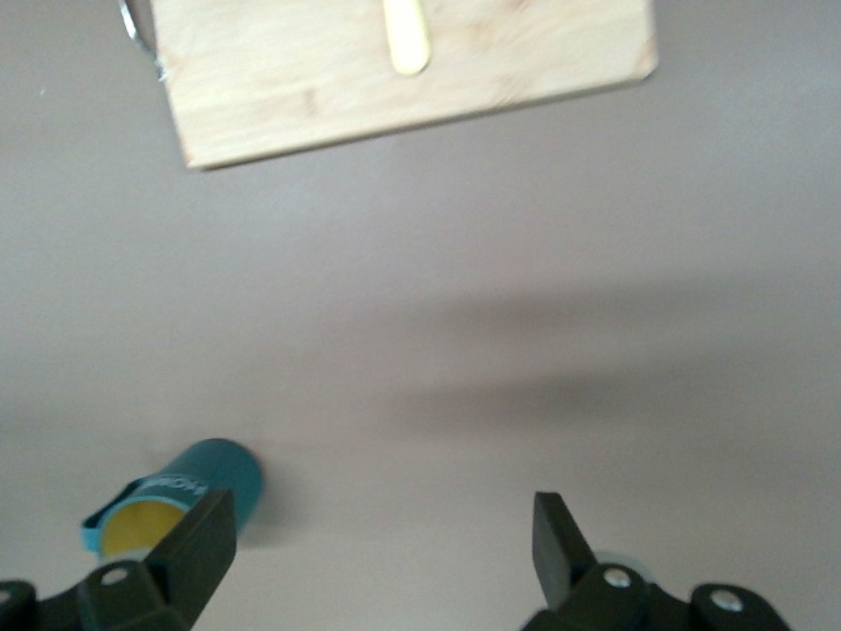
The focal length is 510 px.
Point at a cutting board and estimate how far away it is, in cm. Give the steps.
Position in the image: (270, 78)
Edge pixels: (166, 84), (616, 84)
Size in the image = 616 - 166 = 450 px
Physical size ~ 31.6 cm
Distance = focal length * physical size / size in the image = 510 * 31.6 / 450 = 35.8 cm
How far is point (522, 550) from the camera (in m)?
0.43
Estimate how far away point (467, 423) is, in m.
0.41
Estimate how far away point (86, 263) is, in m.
0.40
